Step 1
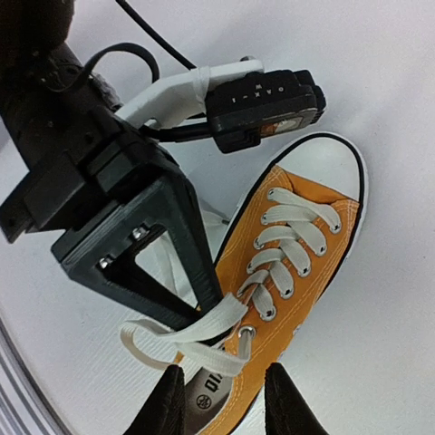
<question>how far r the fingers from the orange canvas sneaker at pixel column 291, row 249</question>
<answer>~9.9 centimetres</answer>
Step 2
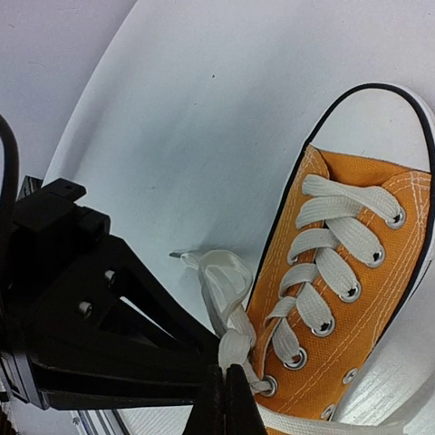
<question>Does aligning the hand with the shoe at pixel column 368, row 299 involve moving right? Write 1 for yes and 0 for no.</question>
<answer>1</answer>
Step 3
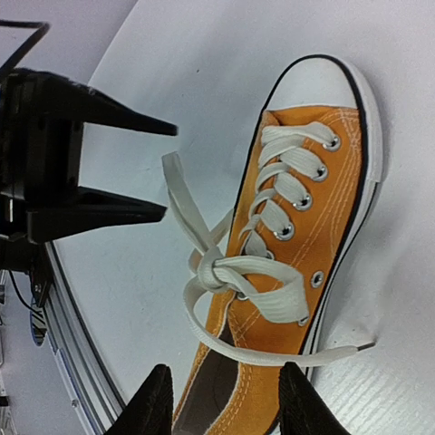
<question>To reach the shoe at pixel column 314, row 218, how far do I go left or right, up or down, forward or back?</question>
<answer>4.0 centimetres right / 2.3 centimetres up / 6.8 centimetres forward</answer>
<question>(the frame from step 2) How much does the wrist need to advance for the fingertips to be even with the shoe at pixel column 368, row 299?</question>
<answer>~2.3 centimetres</answer>
